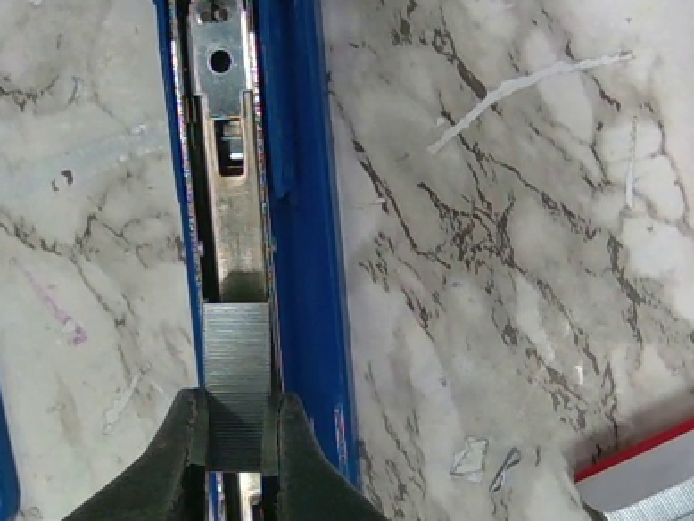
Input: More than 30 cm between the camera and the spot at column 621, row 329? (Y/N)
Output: N
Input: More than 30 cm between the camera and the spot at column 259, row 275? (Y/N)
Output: N
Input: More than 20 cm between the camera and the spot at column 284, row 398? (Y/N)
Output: N
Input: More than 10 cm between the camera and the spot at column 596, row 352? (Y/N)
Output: Y
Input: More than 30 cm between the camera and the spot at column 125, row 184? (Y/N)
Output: N
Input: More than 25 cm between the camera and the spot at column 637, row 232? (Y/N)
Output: N
